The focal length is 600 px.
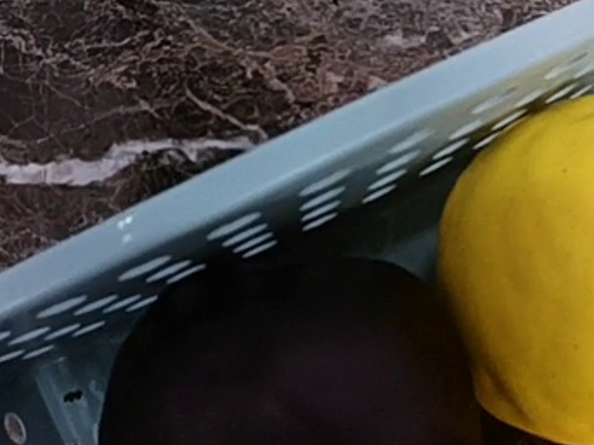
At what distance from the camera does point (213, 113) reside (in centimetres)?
15.9

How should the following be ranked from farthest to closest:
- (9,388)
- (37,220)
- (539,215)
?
(37,220) → (9,388) → (539,215)

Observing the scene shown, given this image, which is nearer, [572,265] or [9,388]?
[572,265]

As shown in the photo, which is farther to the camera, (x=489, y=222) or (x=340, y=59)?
(x=340, y=59)

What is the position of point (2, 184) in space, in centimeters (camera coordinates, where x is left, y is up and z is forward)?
(8.5, 1.0, 15.7)

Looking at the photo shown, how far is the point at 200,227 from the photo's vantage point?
0.077m

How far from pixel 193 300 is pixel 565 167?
0.070 m

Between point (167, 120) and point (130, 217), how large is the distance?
0.295 feet

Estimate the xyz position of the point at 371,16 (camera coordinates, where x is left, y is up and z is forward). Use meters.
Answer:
(-0.022, 0.059, 0.162)

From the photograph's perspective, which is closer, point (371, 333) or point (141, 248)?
point (141, 248)

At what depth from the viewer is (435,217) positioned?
15.0cm

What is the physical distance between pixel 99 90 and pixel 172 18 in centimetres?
3.0

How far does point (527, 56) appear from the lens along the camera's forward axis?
0.254 feet

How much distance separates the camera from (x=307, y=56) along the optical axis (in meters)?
0.161

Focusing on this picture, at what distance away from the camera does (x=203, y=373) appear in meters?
0.094

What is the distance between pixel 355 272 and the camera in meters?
0.108

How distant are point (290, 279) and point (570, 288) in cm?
4.9

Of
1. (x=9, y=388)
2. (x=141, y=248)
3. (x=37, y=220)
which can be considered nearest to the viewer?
(x=141, y=248)

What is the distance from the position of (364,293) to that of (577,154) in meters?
0.045

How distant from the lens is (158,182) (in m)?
0.158

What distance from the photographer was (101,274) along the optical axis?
0.076 m

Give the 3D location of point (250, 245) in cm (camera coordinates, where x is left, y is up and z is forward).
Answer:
(0.9, -0.4, 10.9)

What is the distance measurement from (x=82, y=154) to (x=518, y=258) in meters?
0.118
